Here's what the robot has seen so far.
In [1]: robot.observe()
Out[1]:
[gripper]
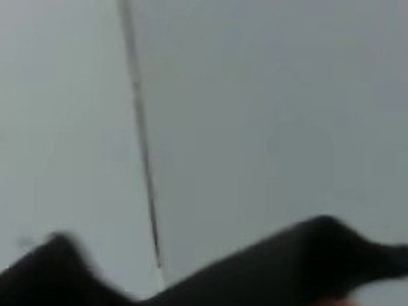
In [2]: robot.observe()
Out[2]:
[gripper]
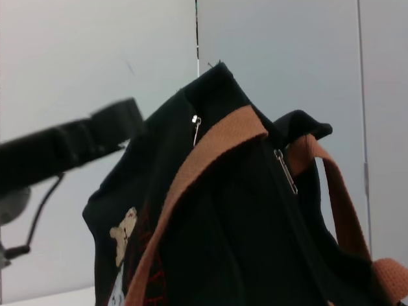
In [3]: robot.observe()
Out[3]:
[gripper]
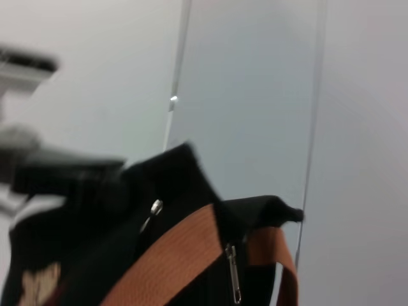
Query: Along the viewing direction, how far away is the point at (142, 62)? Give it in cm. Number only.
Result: 77.4
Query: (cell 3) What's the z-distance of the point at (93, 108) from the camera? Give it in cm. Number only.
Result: 72.1
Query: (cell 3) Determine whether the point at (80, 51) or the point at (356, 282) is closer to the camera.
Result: point at (356, 282)
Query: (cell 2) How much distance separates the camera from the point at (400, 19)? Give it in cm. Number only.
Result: 51.2
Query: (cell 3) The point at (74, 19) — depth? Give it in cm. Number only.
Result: 70.6
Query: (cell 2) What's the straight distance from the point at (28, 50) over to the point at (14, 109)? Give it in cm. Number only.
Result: 9.7
